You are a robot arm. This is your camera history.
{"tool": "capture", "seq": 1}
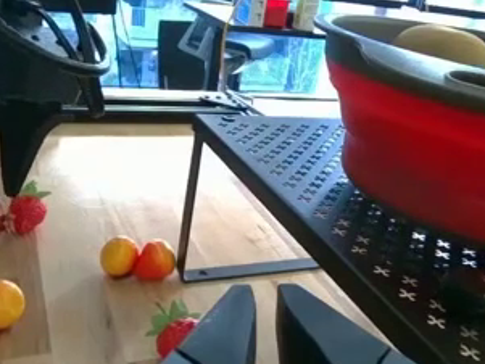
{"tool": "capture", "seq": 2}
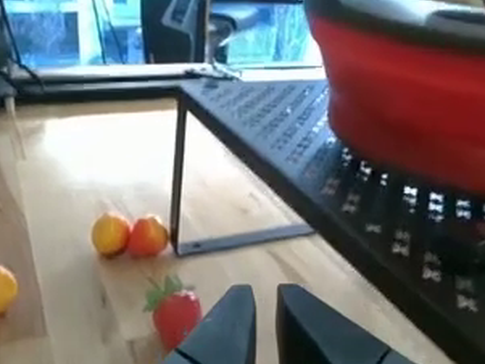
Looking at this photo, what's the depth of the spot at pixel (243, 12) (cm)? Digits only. 337.9
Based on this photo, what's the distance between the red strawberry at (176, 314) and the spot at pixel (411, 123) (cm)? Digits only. 18.0
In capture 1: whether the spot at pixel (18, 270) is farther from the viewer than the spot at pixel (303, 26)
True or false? false
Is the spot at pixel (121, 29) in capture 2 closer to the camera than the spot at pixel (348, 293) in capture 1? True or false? false
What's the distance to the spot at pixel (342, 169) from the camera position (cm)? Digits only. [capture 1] 30.5
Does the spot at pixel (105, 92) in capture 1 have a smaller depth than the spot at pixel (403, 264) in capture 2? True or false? false
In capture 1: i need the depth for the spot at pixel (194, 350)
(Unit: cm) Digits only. 7.3
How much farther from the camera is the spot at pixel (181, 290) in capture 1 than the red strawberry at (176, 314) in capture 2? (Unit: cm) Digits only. 9.0
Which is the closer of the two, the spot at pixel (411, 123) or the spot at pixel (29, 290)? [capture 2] spot at pixel (411, 123)
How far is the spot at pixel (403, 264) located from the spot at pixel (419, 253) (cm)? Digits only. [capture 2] 1.1
